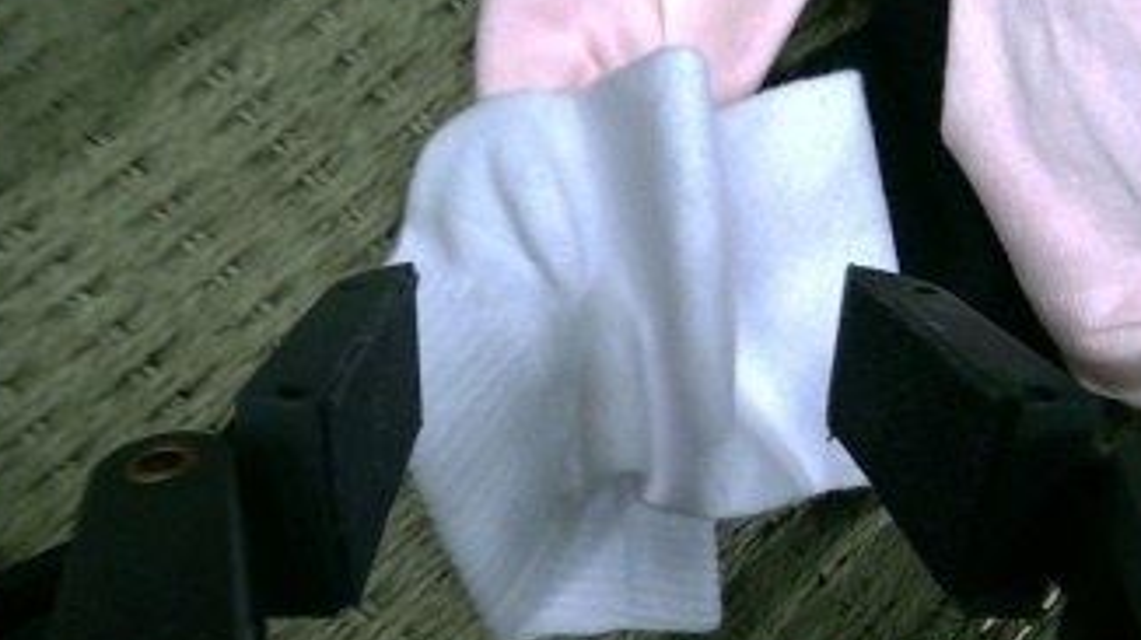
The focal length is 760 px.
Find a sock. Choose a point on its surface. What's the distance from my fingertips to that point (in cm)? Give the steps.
Where the fingertips would meet: pixel (645, 335), depth ≈ 11.2 cm
Sock: pixel (635, 229), depth ≈ 14.2 cm
Ahead = object depth - fingertip depth = 14.2 - 11.2 = 3.0 cm
Right of the fingertips ≈ 0.1 cm
Down from the fingertips ≈ -1.9 cm
Straight-line distance = √(ahead² + right² + down²) = √(3.0² + 0.1² + (-1.9)²) = 3.6 cm
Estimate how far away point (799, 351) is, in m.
0.15
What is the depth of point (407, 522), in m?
0.17
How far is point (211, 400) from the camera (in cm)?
16.6
